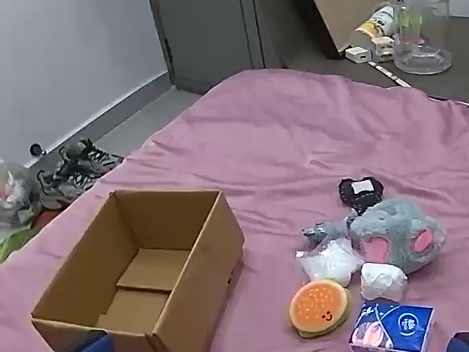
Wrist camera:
Pushing the grey plush toy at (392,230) over toward the round orange-and-green plush: left or right, camera view?

left

Is the strip of image to the left of the blue packet at (392,330) wider than the strip to its right?

yes

Suppose a coordinate system puts the blue packet at (392,330) at a higher x than the round orange-and-green plush. Toward which image side, left or right, does x increase?

right

To set a sponge in the opposite half of the image from the grey plush toy, should the robot put it in the left or right half?

left

Pushing a blind up over this picture from the bottom, which disappears first: the round orange-and-green plush or the grey plush toy?

the round orange-and-green plush

